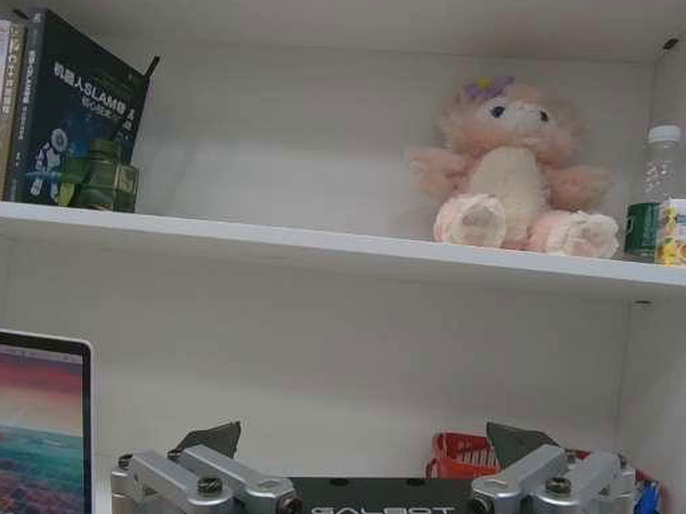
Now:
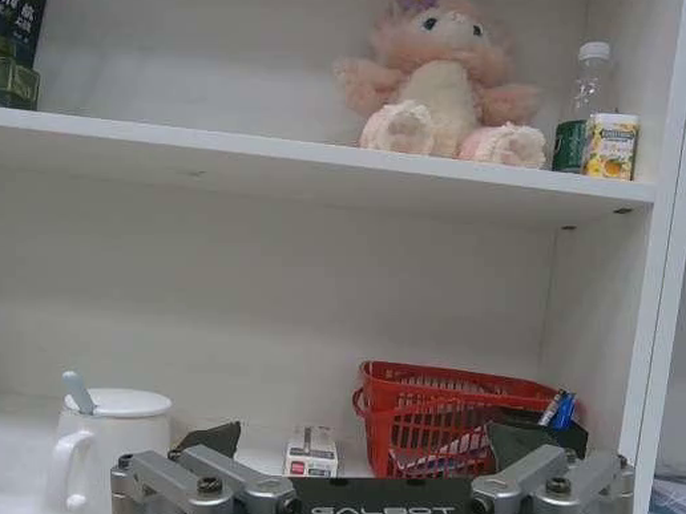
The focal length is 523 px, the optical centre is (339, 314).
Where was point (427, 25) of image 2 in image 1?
[495, 113]
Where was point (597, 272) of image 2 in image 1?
[677, 353]
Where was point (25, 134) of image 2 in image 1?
[131, 232]
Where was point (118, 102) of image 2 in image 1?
[205, 188]
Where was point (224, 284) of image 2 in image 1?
[299, 356]
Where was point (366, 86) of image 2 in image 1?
[436, 173]
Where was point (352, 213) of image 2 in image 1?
[423, 287]
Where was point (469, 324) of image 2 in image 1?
[542, 396]
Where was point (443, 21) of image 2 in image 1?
[510, 110]
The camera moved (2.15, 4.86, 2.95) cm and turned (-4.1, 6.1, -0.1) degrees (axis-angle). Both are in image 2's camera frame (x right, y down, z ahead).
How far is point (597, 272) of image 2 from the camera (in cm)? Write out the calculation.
In image 1: (677, 353)
Lens distortion: small
Corrected for the turn = (677, 353) rotated by (4.1, -6.1, 0.1) degrees = (602, 315)
Shift in y = 315 - 272 = 43 px
Pixels from centre = 315 - 314 = 1 px
Depth = (focal length · move down - pixels from centre · move ahead) / shift = (523 · 4.86 - 1 · 2.95) / 43 = (2541.78 - 2.95) / 43 = 2538.83 / 43 = 59.0 cm
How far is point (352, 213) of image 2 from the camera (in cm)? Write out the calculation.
In image 1: (423, 287)
Lens distortion: small
Corrected for the turn = (423, 287) rotated by (4.1, -6.1, 0.1) degrees = (367, 250)
Shift in y = 250 - 213 = 37 px
Pixels from centre = 250 - 314 = -64 px
Depth = (focal length · move down - pixels from centre · move ahead) / shift = (523 · 4.86 - (-64) · 2.95) / 37 = (2541.78 - (-188.8)) / 37 = 2730.58 / 37 = 73.8 cm
